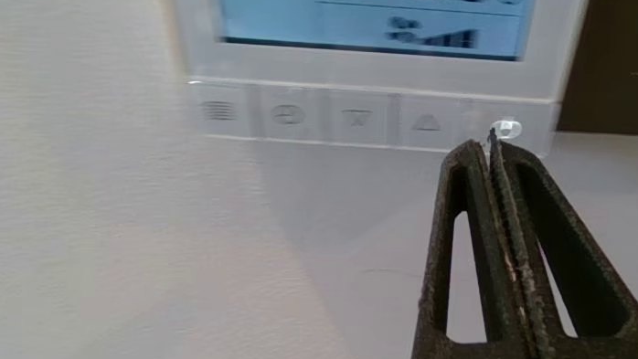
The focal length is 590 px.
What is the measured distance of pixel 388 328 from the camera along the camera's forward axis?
8.87 inches

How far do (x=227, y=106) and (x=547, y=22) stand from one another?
73mm

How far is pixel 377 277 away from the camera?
0.21 metres

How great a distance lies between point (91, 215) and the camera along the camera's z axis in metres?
0.21

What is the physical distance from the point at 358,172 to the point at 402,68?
0.06m

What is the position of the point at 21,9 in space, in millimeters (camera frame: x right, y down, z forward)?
(-74, -43, 162)

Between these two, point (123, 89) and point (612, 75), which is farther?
point (123, 89)

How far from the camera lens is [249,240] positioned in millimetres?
206

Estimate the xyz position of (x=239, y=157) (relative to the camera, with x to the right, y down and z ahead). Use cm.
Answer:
(-2.3, -0.6, 18.3)

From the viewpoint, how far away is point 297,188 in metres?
0.19

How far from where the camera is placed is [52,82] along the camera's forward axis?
175 mm

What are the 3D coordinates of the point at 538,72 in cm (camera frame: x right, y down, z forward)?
(4.8, -2.3, 12.2)

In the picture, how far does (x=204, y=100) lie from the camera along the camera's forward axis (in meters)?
0.14

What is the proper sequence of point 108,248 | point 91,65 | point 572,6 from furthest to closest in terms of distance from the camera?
point 108,248 → point 91,65 → point 572,6

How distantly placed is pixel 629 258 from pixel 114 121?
6.59 inches

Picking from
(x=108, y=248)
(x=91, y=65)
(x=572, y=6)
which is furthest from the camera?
(x=108, y=248)

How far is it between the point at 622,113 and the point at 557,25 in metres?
0.04

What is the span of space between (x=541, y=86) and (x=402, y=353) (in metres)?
0.14

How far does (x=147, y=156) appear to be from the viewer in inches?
7.34

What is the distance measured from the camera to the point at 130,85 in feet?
0.56

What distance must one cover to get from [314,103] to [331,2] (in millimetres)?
24

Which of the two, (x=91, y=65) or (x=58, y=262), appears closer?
(x=91, y=65)

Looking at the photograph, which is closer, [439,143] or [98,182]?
[439,143]
